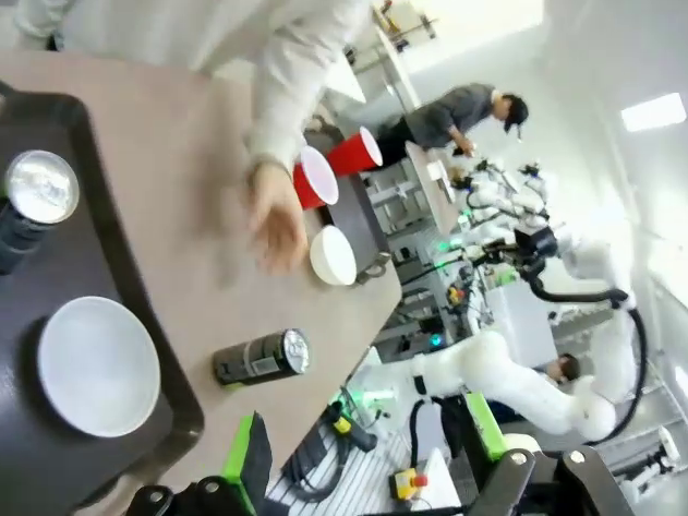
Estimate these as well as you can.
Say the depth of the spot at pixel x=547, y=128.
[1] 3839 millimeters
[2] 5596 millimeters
1

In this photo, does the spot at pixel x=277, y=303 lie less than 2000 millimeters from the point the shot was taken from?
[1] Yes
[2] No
1

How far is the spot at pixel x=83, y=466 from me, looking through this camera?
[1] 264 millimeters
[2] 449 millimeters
1

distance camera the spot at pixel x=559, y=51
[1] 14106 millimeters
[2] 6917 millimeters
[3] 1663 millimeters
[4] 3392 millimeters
4

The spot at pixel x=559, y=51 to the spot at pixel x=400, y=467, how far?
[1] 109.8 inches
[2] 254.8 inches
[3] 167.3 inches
3

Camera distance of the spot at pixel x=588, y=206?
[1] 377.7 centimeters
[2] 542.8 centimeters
1

